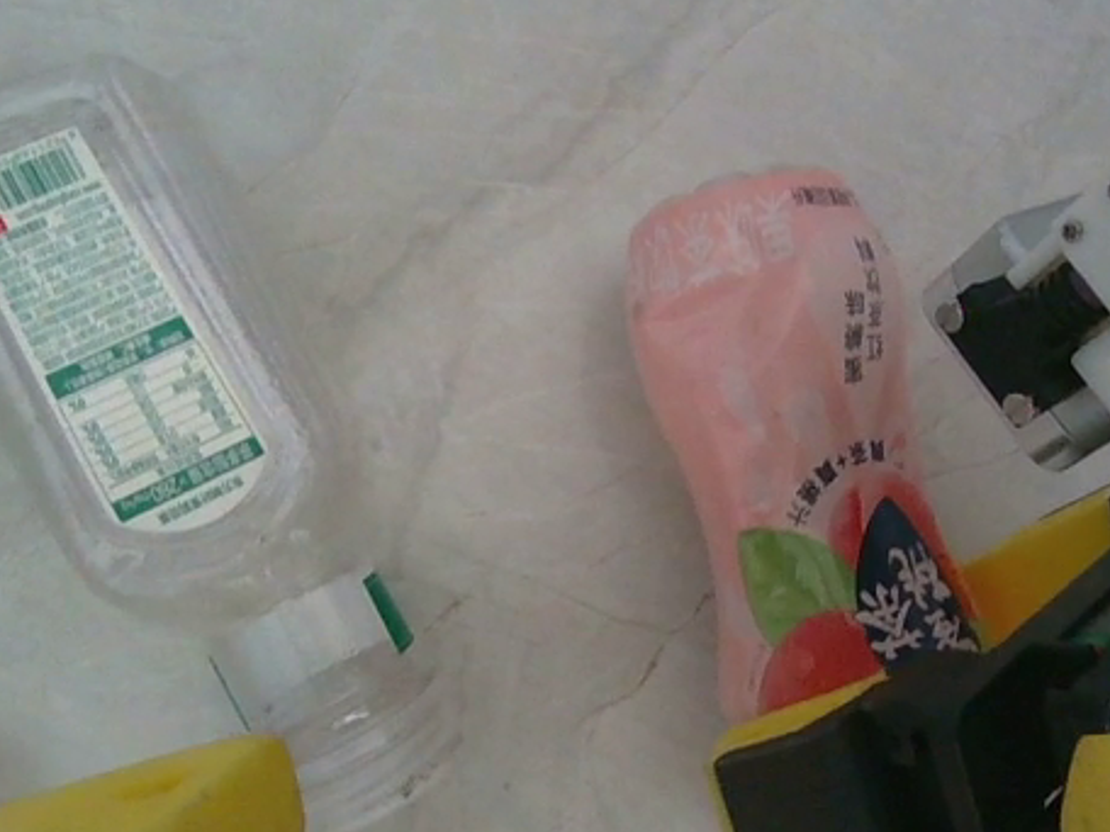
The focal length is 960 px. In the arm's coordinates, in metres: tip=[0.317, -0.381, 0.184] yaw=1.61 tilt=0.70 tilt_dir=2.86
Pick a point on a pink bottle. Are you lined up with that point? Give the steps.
Pink bottle: at (787, 424)
Going straight down, the gripper lands at: (521, 685)
Error right in the image ≈ 0.051 m
Error up in the image ≈ 0.058 m
Image right, in the arm's axes = (cos(yaw), sin(yaw)) = (cos(1.61), sin(1.61)) = (-0.039, 0.999)
Image up, in the arm's axes = (-sin(yaw), cos(yaw)) = (-0.999, -0.039)
Move = error right * image right + error up * image up = 0.051 * (-0.039, 0.999) + 0.058 * (-0.999, -0.039) = (-0.060, 0.049) m
Target = tip + move = (0.317, -0.381) + (-0.060, 0.049) = (0.257, -0.332) m
Length of the move = sqrt((-0.060)^2 + 0.049^2) = 0.077 m
Lined up (within 0.02 m)? 0.077 >= 0.02, so no
